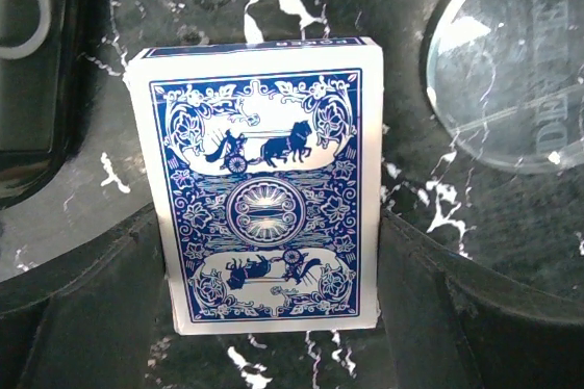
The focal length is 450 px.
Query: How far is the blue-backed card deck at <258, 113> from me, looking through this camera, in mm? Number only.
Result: 115
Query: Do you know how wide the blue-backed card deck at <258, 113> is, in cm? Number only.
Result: 6.1
